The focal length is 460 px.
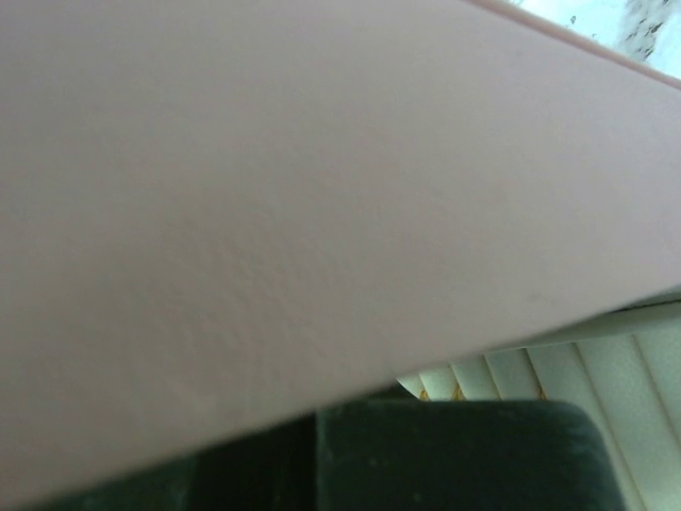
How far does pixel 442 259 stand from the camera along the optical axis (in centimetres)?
5.7

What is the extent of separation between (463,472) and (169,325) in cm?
2.9

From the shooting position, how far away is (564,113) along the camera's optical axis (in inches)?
2.86

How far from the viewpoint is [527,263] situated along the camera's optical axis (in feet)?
0.201

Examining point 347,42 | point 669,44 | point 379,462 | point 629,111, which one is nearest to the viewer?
point 379,462

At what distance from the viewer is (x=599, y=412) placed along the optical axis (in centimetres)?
10.7

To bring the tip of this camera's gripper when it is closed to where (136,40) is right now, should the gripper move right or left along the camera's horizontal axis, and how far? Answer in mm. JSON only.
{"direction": "left", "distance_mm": 18}

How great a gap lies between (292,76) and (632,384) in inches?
3.80

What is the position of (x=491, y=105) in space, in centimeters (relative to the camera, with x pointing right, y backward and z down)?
(2.2, -6.6, -2.2)

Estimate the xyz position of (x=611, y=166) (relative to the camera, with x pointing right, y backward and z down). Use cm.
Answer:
(4.4, -7.4, -1.4)

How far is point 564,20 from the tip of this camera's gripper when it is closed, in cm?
12.4

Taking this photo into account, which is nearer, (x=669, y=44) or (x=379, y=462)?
(x=379, y=462)

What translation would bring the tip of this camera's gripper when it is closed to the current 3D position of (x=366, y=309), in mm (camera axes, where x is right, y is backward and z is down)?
(7, 97, -14)

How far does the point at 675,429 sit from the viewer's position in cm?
9.6

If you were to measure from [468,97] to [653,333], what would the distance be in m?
0.066

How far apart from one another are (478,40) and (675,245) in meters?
0.047

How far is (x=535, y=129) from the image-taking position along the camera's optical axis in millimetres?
69

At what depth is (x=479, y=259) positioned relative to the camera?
5.9cm

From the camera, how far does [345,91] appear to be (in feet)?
0.188

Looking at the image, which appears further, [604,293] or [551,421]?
[604,293]

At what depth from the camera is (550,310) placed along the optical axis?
0.200 feet

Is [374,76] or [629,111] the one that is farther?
[629,111]

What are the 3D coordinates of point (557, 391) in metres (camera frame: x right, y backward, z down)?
(0.054, -0.114, 0.034)

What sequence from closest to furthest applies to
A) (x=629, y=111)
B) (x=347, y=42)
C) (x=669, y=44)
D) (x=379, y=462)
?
(x=379, y=462) → (x=347, y=42) → (x=629, y=111) → (x=669, y=44)

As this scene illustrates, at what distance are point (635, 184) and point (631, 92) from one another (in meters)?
0.020
